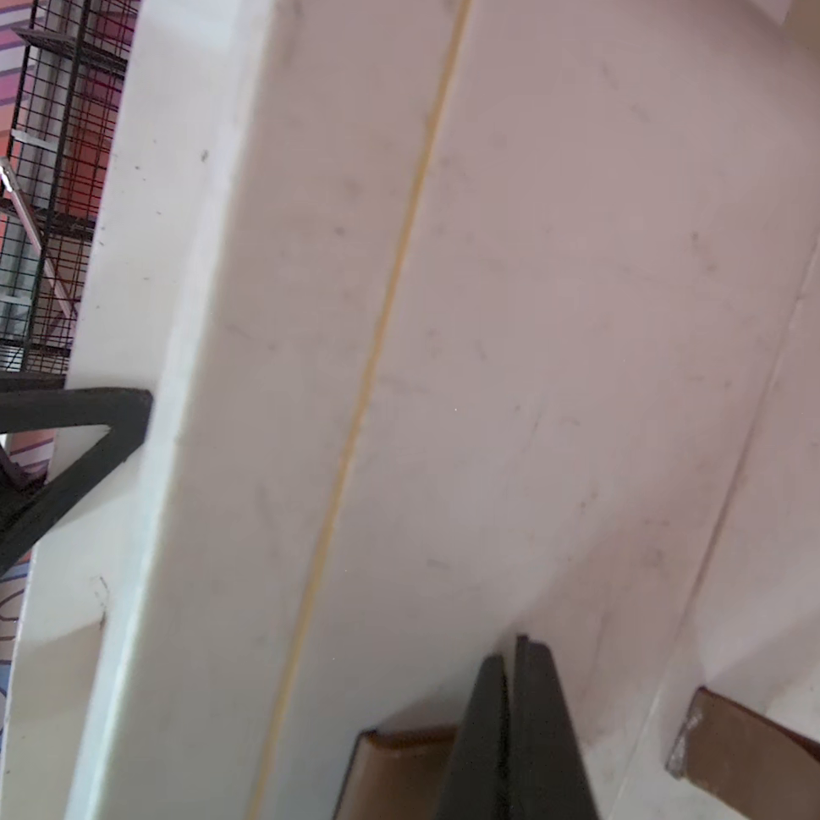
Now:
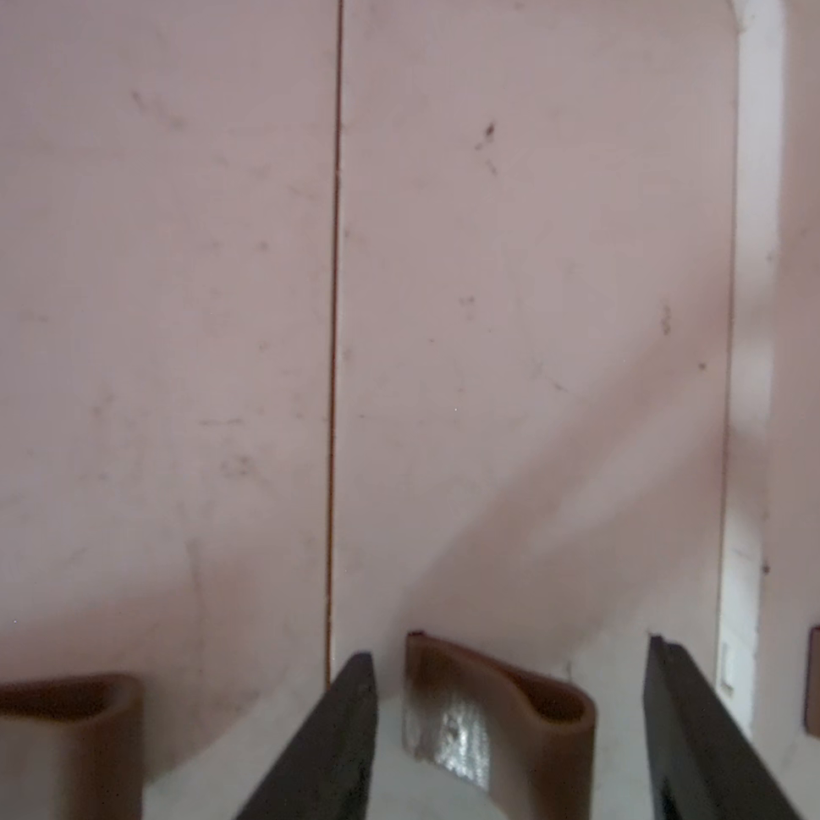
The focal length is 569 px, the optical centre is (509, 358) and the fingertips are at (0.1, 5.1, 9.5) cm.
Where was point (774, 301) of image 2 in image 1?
out of view
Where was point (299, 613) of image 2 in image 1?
[649, 674]
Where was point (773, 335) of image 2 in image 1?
out of view
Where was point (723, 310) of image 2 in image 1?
out of view
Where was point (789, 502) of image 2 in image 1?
out of view
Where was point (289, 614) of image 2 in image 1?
[644, 674]
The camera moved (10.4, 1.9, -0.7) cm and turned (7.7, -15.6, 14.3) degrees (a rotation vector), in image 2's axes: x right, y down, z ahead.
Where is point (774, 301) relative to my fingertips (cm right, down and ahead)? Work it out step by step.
Same point in image 1: out of view, so can't triangulate
Depth ≈ 10.7 cm
Right of the camera = (x - centre x) × depth / focal length = (774 - 509) × 10.7 / 569 = 5.0 cm
Down from the camera = (y - centre y) × depth / focal length = (301 - 358) × 10.7 / 569 = -1.1 cm
Offset = (right, down, depth) - fingertips = (5.0, -1.1, 10.7) - (0.1, 5.1, 9.5) = (4.9, -6.2, 1.2) cm
Would closing now pinch that exact spot? no
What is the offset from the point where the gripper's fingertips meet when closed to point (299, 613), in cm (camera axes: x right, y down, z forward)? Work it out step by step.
Same point in image 1: (649, 674)
Lens distortion: small
Without the rotation = (649, 674) rotated by (-7.7, 15.6, -14.3) degrees = (961, 760)
Parallax in x = 961 - 299 = 662 px
Pixels from centre = 961 - 509 = 452 px
Depth = (focal length × move right - pixels from centre × move ahead) / parallax = (569 × 10.4 - 452 × (-0.7)) / 662 = (5917.6 - (-316.4)) / 662 = 6234 / 662 = 9.4 cm
Right of the camera ≈ -3.5 cm
Down from the camera ≈ 3.9 cm
Offset = (right, down, depth) - fingertips = (-3.5, 3.9, 9.4) - (0.1, 5.1, 9.5) = (-3.6, -1.2, -0.1) cm
Would closing now pinch that exact spot? maybe
